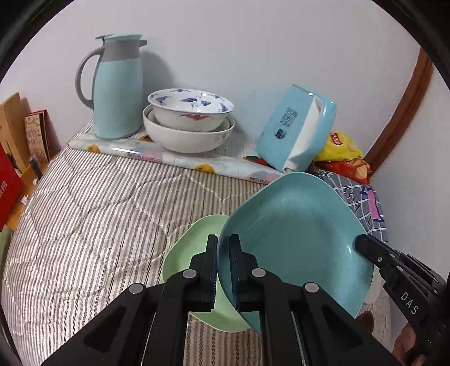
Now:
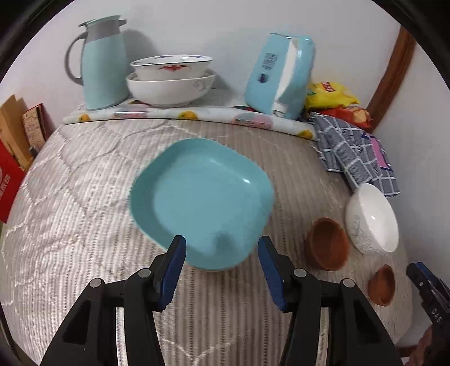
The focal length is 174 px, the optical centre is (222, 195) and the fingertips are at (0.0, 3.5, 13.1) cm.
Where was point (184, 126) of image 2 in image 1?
[200, 179]
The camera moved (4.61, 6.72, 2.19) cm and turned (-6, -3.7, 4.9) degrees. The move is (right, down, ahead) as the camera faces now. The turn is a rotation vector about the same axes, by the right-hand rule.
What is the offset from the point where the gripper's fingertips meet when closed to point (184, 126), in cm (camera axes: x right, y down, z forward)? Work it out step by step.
Match in image 1: (200, 179)
Lens distortion: too large to triangulate
Depth by eye ≈ 29.8 cm
Right of the camera ≈ -7.1 cm
Down from the camera ≈ -12.9 cm
Offset = (right, down, depth) - fingertips = (-7.1, -12.9, 29.8) - (0.0, 3.5, 13.1) = (-7.1, -16.4, 16.7) cm
Between the fingers? no
